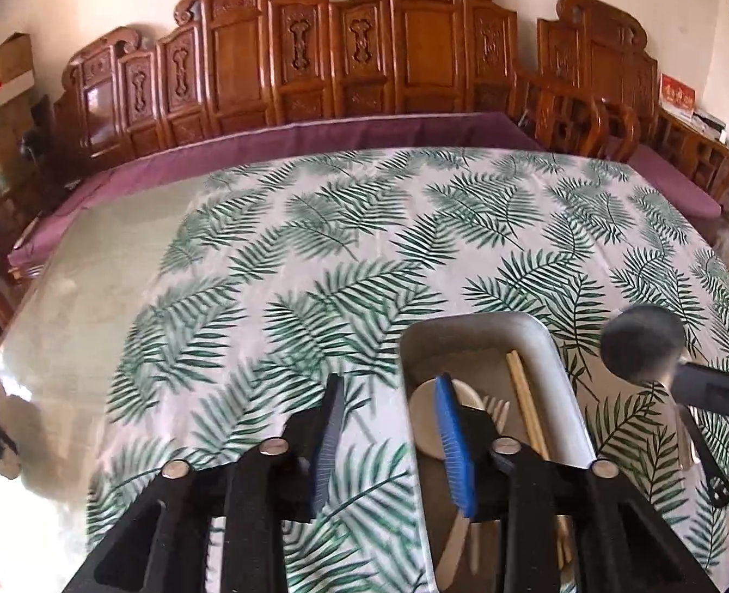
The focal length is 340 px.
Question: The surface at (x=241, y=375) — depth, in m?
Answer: 0.29 metres

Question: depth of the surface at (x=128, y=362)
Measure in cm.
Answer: 30 centimetres

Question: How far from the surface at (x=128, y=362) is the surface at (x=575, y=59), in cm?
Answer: 164 centimetres

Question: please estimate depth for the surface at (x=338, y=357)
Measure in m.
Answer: 0.30 metres

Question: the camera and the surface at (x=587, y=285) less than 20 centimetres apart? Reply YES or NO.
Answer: NO

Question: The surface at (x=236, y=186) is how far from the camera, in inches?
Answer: 21 inches

